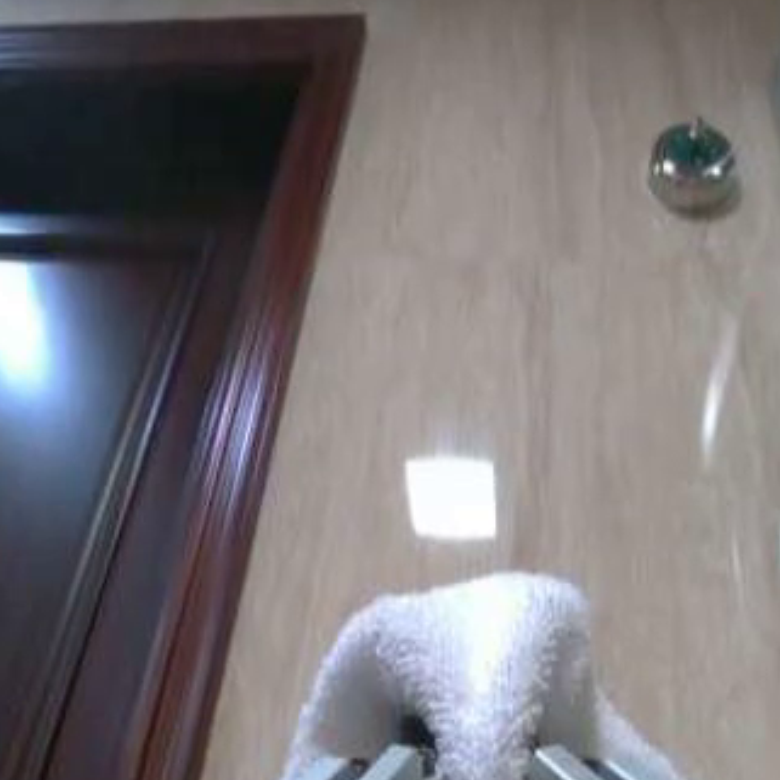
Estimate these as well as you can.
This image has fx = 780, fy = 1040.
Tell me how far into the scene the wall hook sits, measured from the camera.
83.3 centimetres
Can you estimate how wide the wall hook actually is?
9.4 centimetres
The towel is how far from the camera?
20.3 centimetres
